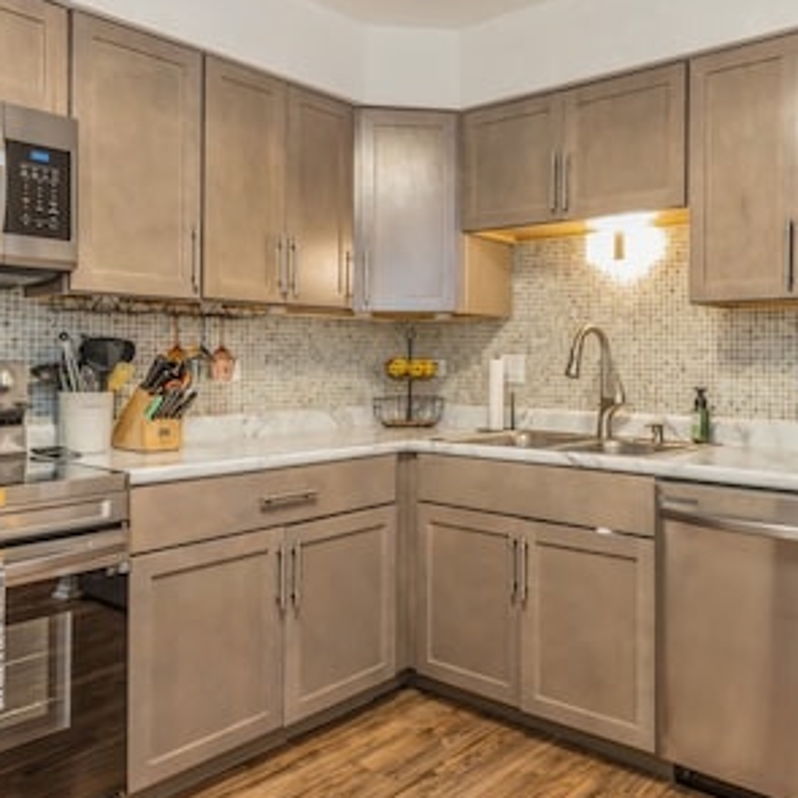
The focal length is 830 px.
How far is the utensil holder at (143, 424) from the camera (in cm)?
254.5
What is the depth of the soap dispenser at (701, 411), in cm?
286.3
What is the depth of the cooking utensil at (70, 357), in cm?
250.2
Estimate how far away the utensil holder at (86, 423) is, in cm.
246.3
